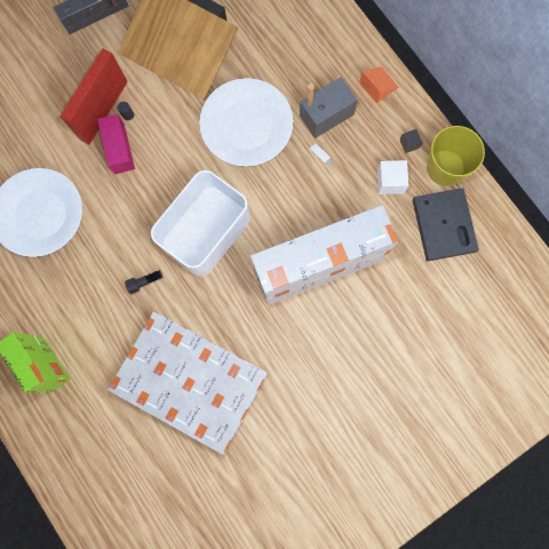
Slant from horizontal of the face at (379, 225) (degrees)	0 degrees
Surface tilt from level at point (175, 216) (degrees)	88 degrees
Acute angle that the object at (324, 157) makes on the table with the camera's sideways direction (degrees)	46 degrees
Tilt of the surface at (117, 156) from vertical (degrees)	90 degrees
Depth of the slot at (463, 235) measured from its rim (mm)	19 millimetres
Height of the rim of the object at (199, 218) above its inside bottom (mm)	75 millimetres
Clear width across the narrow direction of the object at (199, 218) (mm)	93 millimetres
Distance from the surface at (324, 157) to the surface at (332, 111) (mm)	79 millimetres
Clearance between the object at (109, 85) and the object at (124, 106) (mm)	21 millimetres
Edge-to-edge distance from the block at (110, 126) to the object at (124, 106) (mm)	7 millimetres
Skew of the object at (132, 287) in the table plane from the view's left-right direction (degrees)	23 degrees
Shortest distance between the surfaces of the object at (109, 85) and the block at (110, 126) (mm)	8 millimetres
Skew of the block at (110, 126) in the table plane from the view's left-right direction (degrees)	75 degrees
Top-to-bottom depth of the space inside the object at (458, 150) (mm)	76 millimetres
